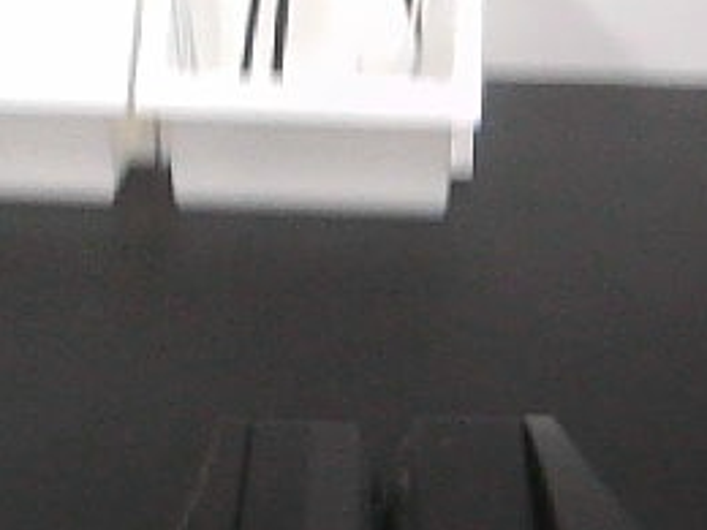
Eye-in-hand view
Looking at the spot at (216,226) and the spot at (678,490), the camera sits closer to the spot at (678,490).
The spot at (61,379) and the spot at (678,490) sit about 21.9cm from each other.
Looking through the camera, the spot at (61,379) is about 49.3cm away.
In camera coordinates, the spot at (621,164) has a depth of 68.0cm.
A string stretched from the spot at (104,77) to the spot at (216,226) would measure 8.3cm.
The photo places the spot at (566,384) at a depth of 49.4cm.
